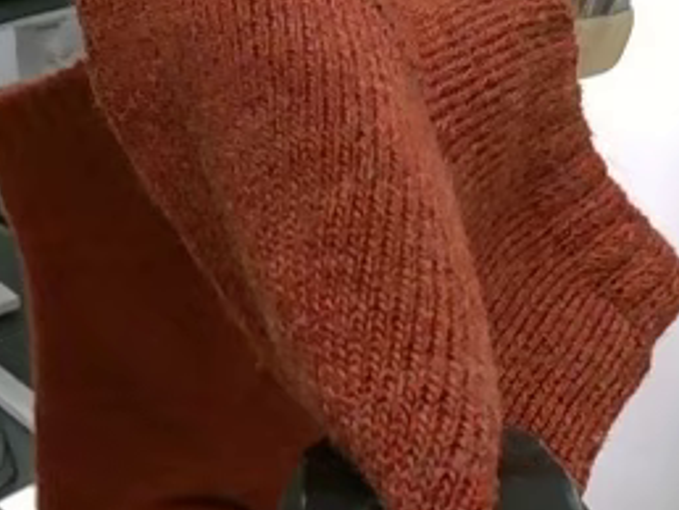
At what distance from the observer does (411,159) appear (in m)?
0.086

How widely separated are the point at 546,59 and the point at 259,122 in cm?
4.1

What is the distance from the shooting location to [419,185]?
0.085m

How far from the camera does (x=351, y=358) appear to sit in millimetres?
77

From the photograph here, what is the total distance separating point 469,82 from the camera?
112 millimetres

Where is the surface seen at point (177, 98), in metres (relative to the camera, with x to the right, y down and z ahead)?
(-0.016, -0.015, 0.101)

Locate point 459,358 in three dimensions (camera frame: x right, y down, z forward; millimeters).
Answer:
(9, 8, 77)

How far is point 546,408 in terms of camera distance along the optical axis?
4.20 inches

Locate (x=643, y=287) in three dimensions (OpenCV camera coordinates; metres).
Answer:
(0.035, 0.004, 0.118)

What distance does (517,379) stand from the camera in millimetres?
107

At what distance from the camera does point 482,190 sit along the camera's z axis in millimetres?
112

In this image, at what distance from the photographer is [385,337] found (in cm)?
7.8

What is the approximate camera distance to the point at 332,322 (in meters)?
0.079
